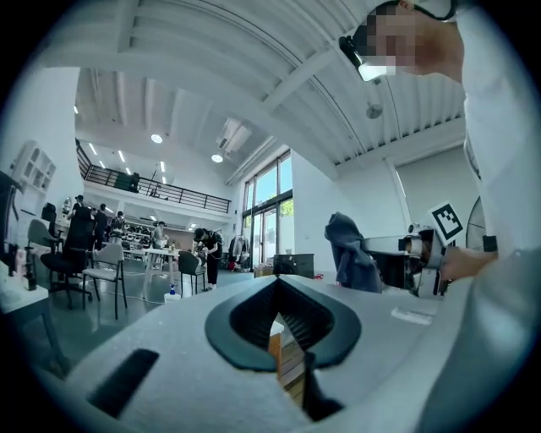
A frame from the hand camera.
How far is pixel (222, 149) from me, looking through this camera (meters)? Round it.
I'd say 5.40 m.
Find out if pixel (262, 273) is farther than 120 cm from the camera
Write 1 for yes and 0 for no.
1
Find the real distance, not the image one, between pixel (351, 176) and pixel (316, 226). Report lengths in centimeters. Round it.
About 130 cm, straight-line.
